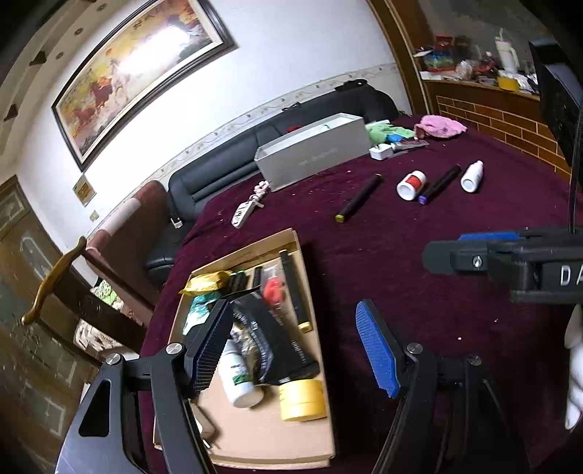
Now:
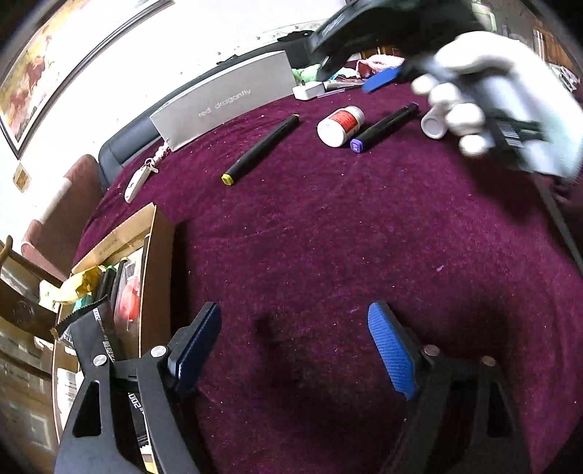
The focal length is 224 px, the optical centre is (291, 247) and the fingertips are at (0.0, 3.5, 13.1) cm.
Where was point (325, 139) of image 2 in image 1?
[402, 195]
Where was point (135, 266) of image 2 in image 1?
[274, 271]
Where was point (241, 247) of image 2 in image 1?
[360, 260]
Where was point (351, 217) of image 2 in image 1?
[426, 243]
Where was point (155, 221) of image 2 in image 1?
[299, 241]
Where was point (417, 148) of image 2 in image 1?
[459, 200]
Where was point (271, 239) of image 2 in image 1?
[379, 255]
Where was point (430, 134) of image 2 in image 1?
[467, 189]
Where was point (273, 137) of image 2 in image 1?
[366, 191]
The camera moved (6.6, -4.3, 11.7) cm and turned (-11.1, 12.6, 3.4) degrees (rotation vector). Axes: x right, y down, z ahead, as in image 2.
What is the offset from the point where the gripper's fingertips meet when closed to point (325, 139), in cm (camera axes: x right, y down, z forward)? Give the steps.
Match in image 1: (402, 195)
Lens distortion: too large to triangulate
Depth ≈ 21.7 cm
Right of the camera ≈ 3.6 cm
Down from the camera ≈ -11.5 cm
From the fingertips = (right, down, depth) - fingertips = (3.6, -11.5, 21.7) - (0.0, 3.5, 13.1) = (3.6, -15.0, 8.6) cm
Would closing now pinch that exact spot? no
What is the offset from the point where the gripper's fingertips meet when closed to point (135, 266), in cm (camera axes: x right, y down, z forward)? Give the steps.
Match in image 1: (274, 271)
Lens distortion: too large to triangulate
Depth ≈ 19.7 cm
Right of the camera ≈ -16.7 cm
Down from the camera ≈ 2.1 cm
From the fingertips = (right, down, depth) - fingertips = (-16.7, 2.1, 19.7) - (0.0, 3.5, 13.1) = (-16.7, -1.4, 6.6) cm
Would closing now pinch that exact spot? no
